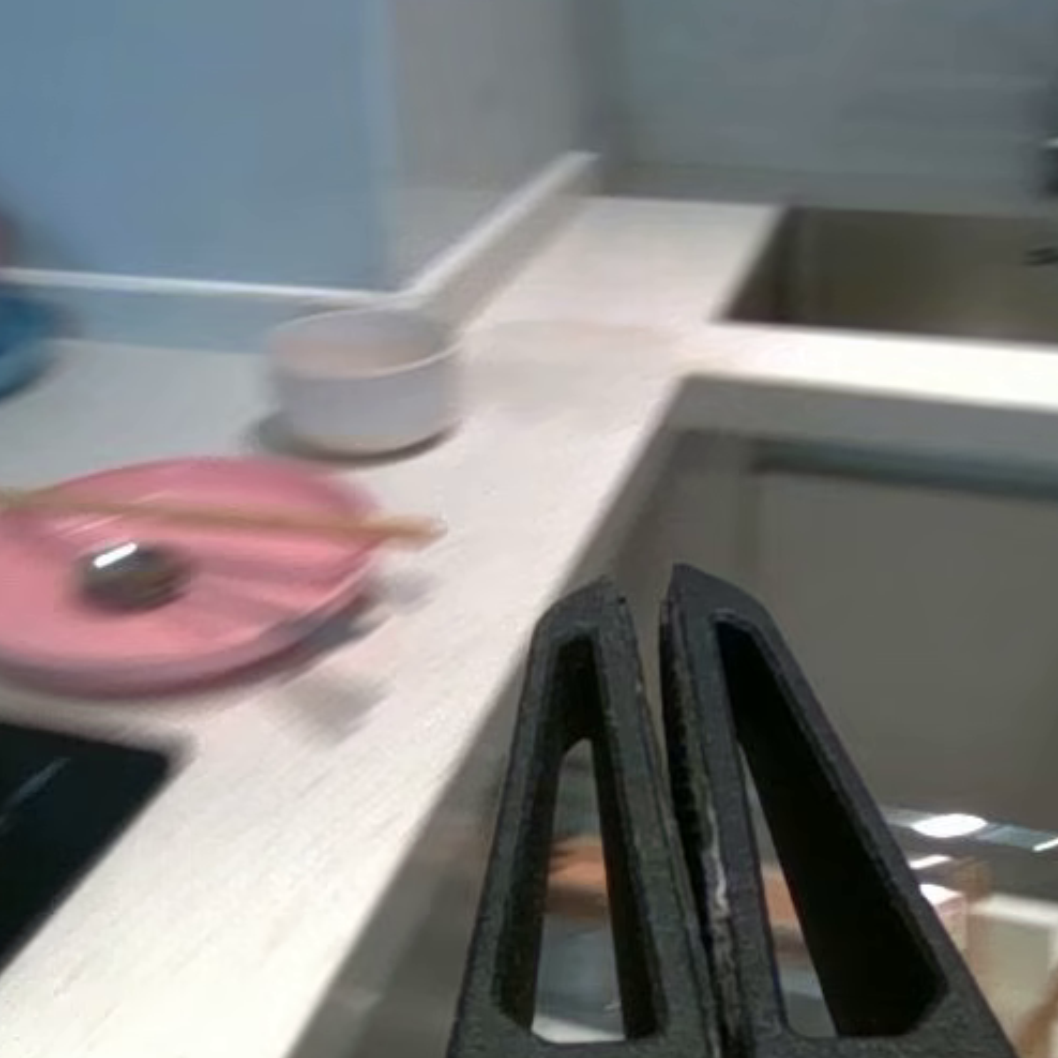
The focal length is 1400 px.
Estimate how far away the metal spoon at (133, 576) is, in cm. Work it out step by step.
True span ≈ 4.6 cm
Edges: (78, 576), (187, 576)
Span in the image = 187 − 78 = 109 px
Depth = focal length × true span / span in the image = 1400 × 4.6 / 109 = 59.1 cm
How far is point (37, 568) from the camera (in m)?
0.63
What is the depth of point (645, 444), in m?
0.78
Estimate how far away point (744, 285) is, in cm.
111.6
